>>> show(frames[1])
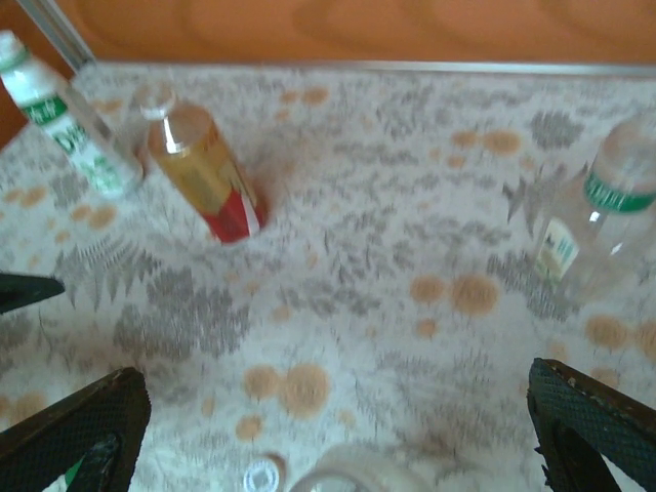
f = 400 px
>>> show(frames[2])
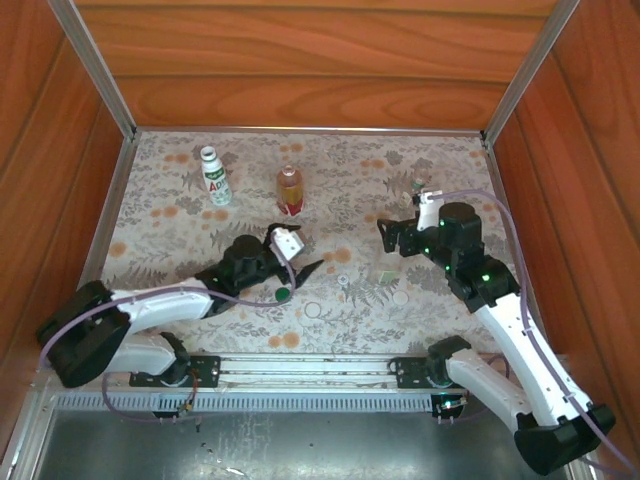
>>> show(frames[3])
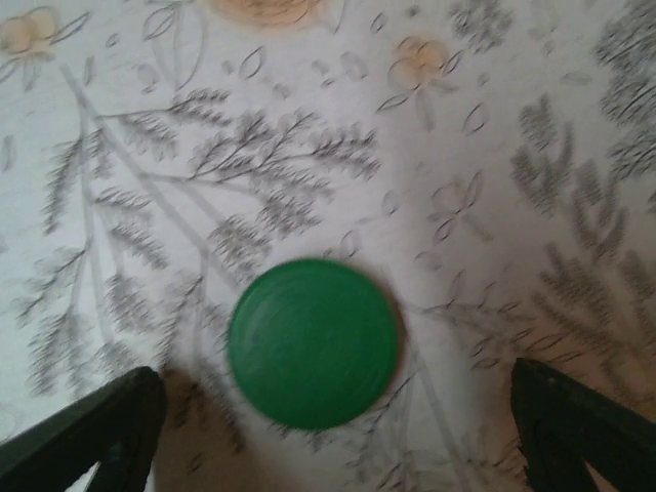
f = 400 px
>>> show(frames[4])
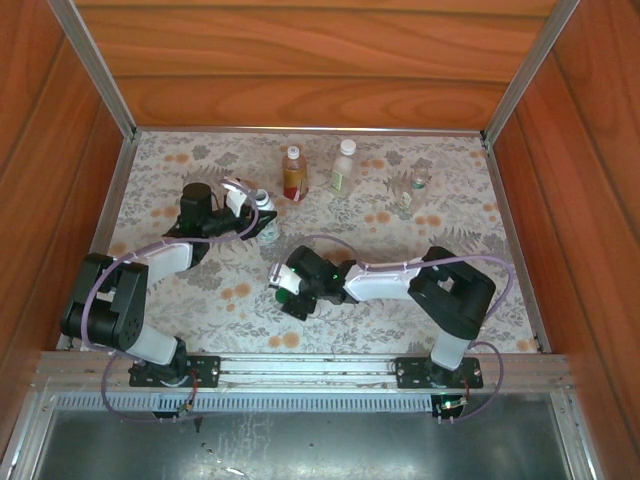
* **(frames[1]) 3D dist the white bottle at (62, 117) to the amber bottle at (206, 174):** 207mm.
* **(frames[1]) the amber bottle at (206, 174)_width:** 59mm.
